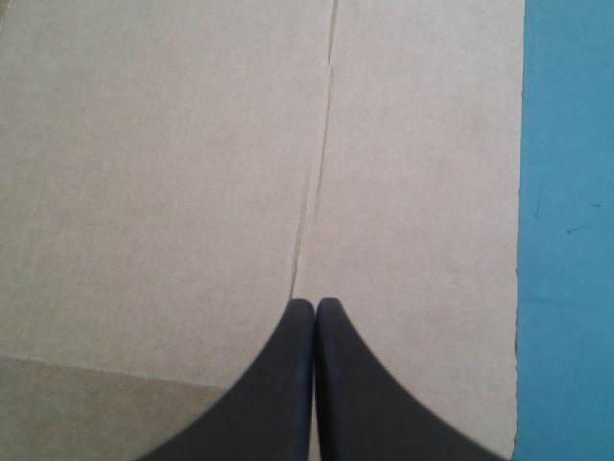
> What's the range from the camera to the box @ (x=173, y=172) (inches)? Just the number.
9.7
> Determine whether the spot at pixel (x=171, y=360) is positioned at a distance of less than 20 inches from the camera.
Yes.
> Report the depth value at the spot at pixel (x=42, y=349). Report lengths in inches. Just the number.
8.8
> Find the distance between the spot at pixel (x=344, y=93) and the camera. Report lengths in inches. Just the number.
10.0
